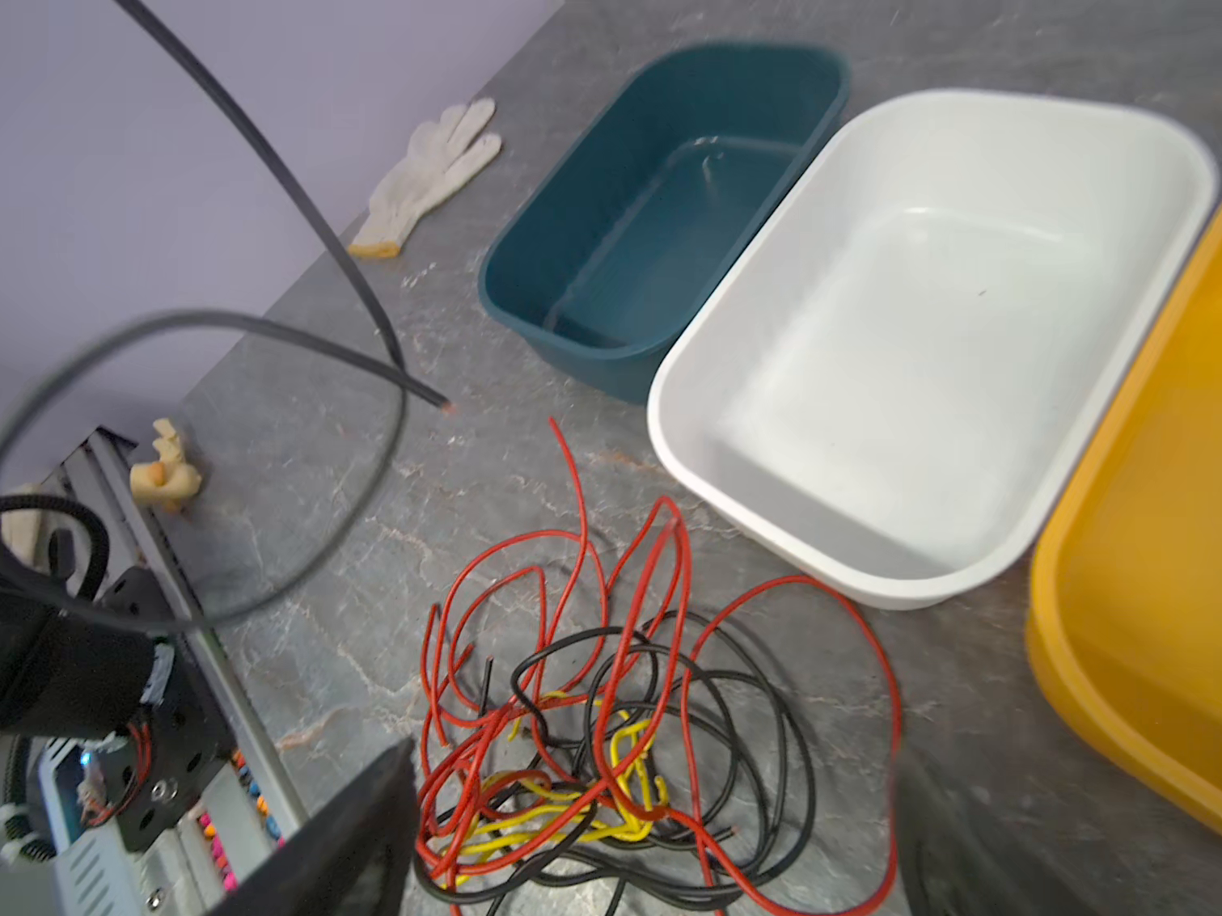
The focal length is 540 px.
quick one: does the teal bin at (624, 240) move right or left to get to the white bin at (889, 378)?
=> right
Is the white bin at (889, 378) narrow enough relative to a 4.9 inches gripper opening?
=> no
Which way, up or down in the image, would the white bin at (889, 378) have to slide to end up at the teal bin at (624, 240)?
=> up
